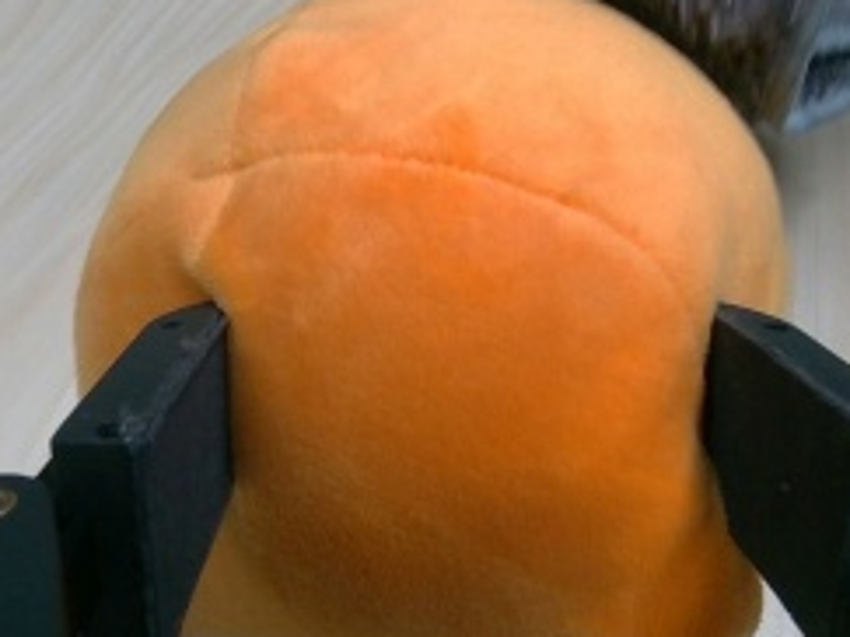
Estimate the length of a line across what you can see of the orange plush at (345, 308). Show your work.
True span ≈ 7.9 cm
Edge pixels: (83, 280), (706, 347)
Apparent span = sqrt((706 - 83)^2 + (347 - 280)^2) = 627 px
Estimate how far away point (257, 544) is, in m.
0.09
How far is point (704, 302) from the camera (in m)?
0.09
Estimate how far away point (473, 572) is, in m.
0.09
